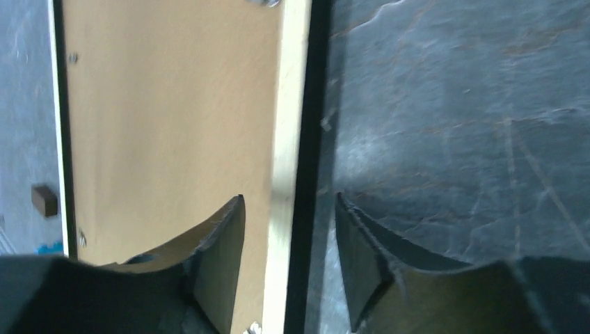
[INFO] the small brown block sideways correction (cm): left 35
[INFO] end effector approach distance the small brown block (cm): 15
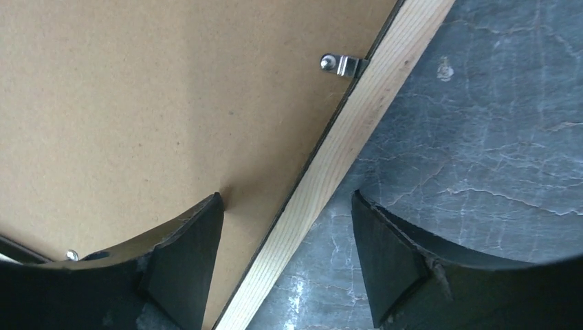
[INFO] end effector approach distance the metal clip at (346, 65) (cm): 3
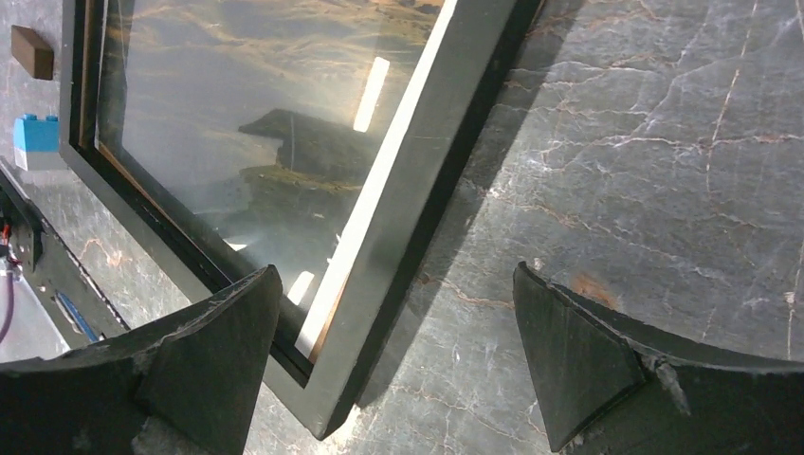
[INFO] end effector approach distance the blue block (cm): 23
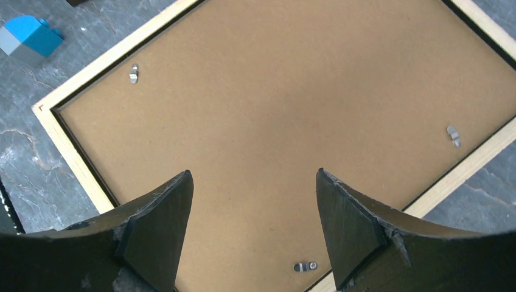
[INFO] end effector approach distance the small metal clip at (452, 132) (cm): 10
